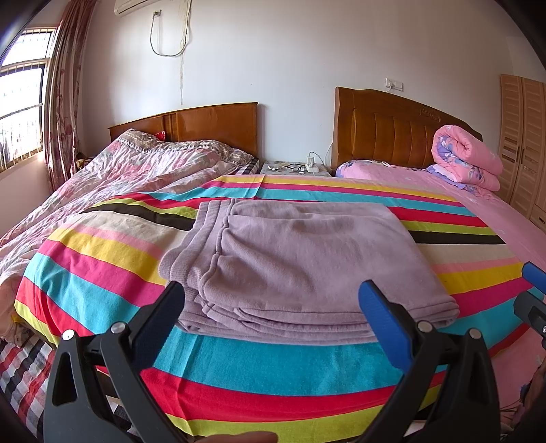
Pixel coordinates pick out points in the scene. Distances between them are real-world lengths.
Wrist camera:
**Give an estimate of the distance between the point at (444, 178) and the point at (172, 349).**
It comes to 1.760 meters.

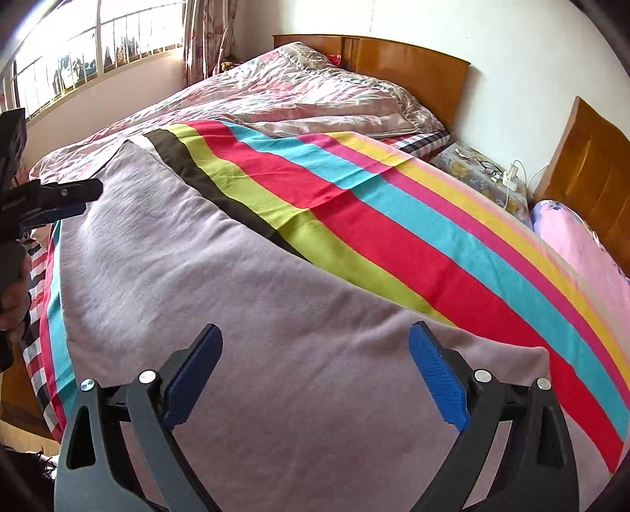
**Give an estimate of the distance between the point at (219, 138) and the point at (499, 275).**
It comes to 0.469 meters.

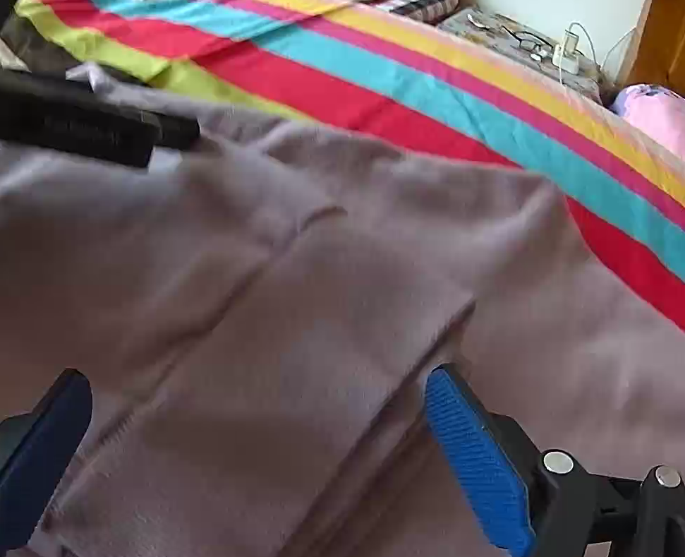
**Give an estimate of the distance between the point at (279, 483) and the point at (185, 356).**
It comes to 0.049 meters.

